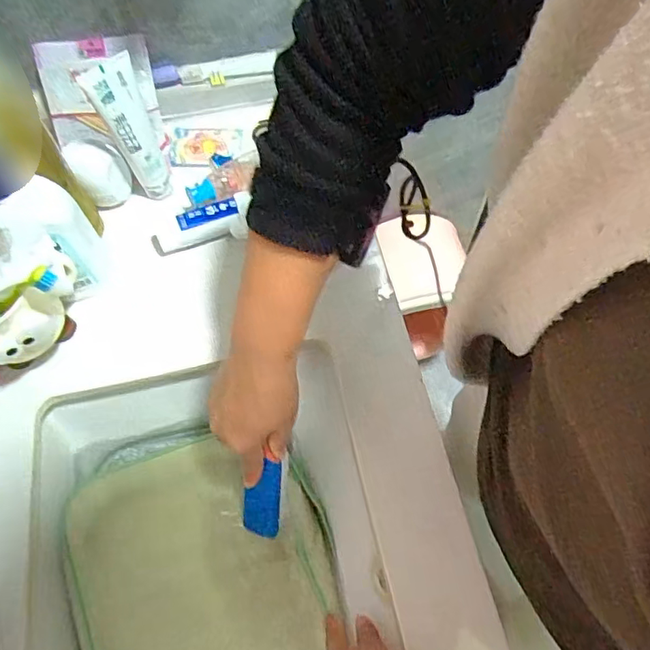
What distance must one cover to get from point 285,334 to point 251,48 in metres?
0.440

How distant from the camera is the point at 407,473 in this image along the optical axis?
19.64 inches

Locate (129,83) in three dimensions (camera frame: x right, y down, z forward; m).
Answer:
(-0.190, -0.235, 0.521)

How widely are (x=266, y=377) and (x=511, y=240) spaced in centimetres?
24.6

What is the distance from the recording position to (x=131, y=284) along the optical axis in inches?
22.70

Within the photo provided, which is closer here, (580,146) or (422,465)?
(580,146)

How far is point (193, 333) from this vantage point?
0.611 metres

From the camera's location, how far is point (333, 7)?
0.286 m

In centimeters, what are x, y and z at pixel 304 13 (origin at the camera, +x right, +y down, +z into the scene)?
(-1.2, -17.4, 29.9)

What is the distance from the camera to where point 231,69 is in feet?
2.175

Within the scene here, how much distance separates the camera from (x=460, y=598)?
44.1 cm

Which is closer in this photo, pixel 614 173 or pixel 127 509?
pixel 614 173

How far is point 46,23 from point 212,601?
64.3 centimetres

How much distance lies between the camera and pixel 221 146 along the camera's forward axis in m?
0.672

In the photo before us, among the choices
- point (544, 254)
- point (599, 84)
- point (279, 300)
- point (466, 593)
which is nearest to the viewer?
point (599, 84)

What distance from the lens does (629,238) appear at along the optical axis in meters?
0.150

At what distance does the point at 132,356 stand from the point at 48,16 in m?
0.391

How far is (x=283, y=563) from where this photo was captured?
0.527 m

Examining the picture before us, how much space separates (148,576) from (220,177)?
0.417 metres

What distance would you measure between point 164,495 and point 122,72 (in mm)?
411

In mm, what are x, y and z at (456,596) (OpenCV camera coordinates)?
(109, 224, 442)

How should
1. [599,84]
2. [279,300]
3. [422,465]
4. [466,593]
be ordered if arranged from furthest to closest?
[422,465], [466,593], [279,300], [599,84]

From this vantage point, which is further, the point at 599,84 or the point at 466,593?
the point at 466,593
